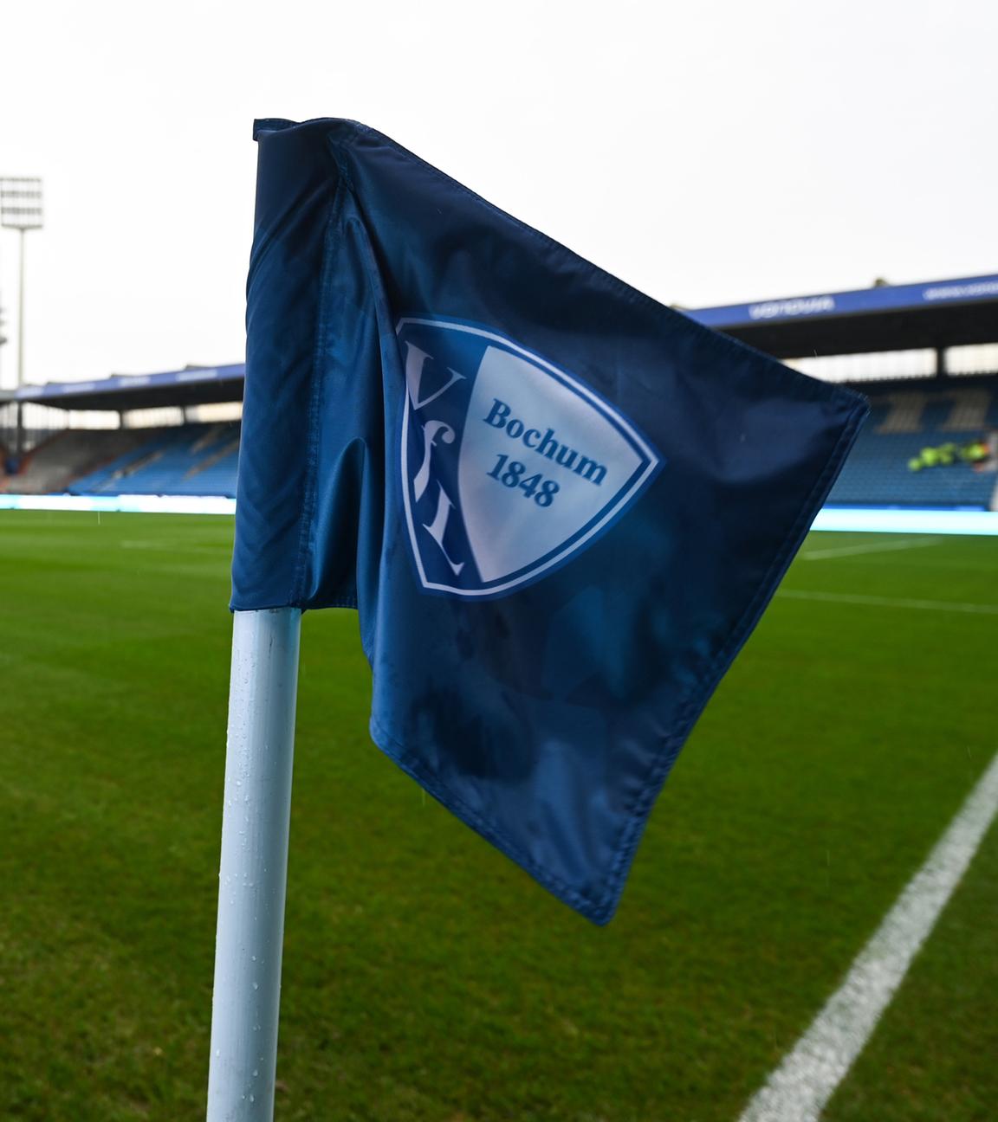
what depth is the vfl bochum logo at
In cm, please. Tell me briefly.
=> That's 108.9 centimetres.
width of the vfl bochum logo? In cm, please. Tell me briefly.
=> About 20.5 centimetres.
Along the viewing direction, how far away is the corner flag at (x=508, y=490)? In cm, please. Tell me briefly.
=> The depth is 108.9 centimetres.
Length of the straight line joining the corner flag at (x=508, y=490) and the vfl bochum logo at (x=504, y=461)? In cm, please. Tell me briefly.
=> roughly 2.3 centimetres
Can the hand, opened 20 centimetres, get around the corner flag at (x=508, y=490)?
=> no
